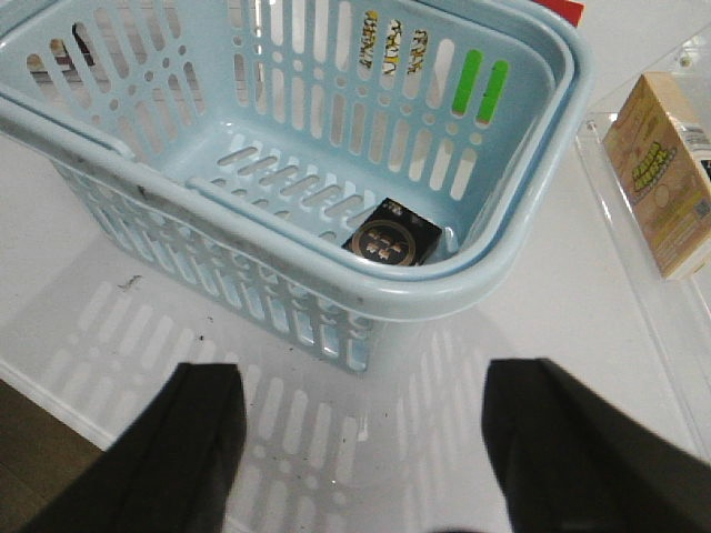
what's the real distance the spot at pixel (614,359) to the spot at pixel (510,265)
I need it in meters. About 0.224 meters, straight-line.
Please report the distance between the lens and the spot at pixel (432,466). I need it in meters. The spot at pixel (432,466) sits about 0.359 meters away.
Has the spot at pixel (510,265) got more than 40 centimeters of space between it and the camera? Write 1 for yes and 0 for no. 0
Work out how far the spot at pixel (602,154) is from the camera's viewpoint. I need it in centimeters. The camera is 51.8 centimeters from the spot at pixel (602,154).
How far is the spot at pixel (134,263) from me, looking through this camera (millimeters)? 428 millimeters, roughly.
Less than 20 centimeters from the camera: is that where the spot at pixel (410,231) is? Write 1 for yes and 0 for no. 0
